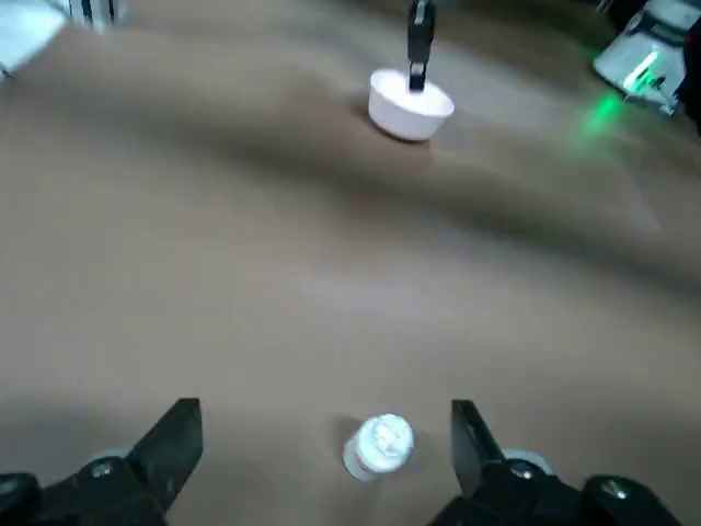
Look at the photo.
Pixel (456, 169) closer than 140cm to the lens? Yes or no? yes
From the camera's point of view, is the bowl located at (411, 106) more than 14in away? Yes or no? yes
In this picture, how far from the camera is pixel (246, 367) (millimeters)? That's 324mm.
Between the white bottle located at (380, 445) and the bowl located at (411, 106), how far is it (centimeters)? I'd say 44cm.
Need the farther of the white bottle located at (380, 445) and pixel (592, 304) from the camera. It would be pixel (592, 304).
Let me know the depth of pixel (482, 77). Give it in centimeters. Looks like 80cm.
